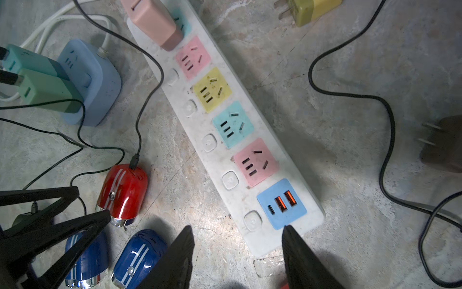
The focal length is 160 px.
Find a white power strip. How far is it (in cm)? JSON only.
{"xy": [215, 160], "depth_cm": 16.9}
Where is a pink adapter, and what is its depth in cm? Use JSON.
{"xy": [155, 25], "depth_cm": 15.4}
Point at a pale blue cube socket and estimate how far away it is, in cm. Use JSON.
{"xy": [105, 75], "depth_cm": 21.8}
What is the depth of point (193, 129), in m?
0.177
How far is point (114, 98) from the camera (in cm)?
23.9
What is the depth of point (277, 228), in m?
0.151
